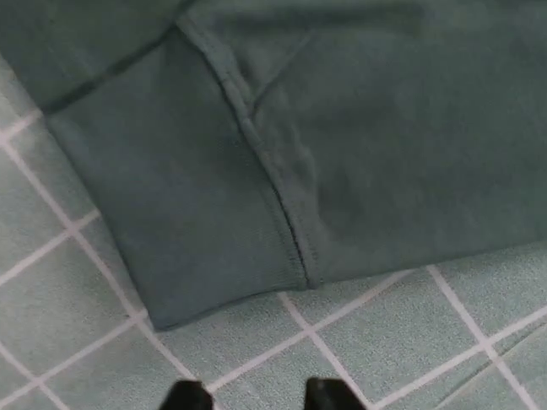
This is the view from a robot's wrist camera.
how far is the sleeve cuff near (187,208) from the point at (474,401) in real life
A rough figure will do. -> Approximately 12 centimetres
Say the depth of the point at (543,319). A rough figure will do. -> Approximately 27 centimetres
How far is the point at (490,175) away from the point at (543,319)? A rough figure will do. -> Approximately 5 centimetres
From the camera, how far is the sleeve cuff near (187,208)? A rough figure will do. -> Approximately 25 centimetres
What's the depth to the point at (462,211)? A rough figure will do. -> Approximately 26 centimetres
